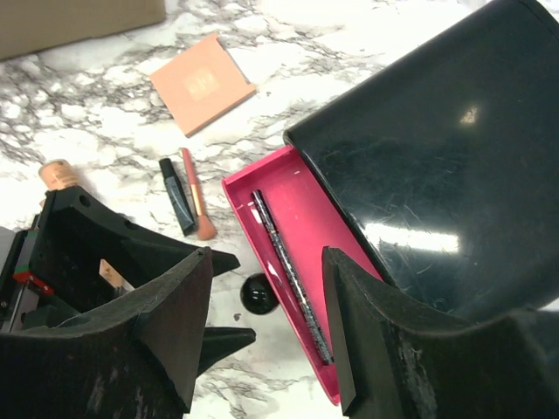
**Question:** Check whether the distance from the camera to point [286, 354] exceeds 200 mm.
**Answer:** Yes

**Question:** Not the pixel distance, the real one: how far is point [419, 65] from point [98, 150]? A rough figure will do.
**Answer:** 399 mm

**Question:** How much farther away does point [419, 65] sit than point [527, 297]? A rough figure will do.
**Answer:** 31 mm

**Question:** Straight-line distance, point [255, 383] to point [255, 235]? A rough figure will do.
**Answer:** 217 mm

